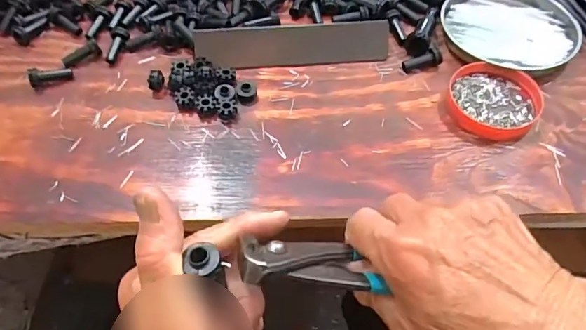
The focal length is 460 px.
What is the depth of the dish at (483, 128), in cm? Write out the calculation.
Endpoints: (446, 101), (544, 101)
True size ≈ 8.8 cm
Apparent size = 544 - 446 = 98 px
Depth = focal length × true size / apparent size = 460 × 8.8 / 98 = 41.3 cm
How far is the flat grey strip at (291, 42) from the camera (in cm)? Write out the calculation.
Endpoints: (194, 51), (389, 41)
True size ≈ 19.3 cm
Apparent size = √((389 - 194)² + (51 - 41)²) = 195 px
Depth = focal length × true size / apparent size = 460 × 19.3 / 195 = 45.5 cm
